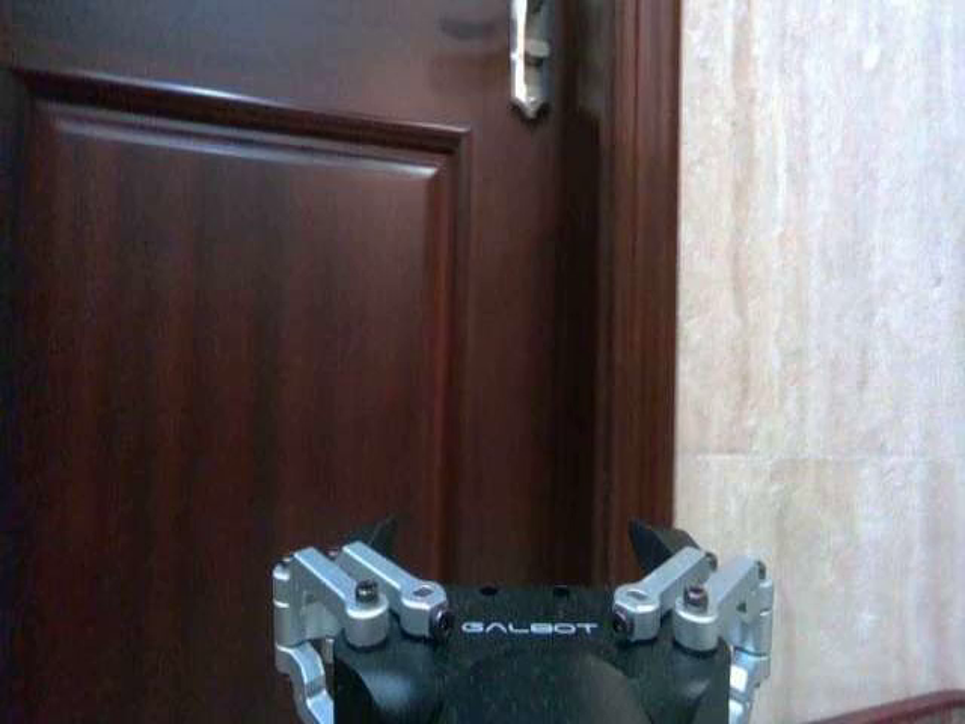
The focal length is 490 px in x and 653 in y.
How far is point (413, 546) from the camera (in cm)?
54.3
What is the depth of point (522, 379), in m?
0.563
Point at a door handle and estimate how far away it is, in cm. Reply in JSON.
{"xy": [520, 49], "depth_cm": 56.3}
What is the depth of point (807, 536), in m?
0.523
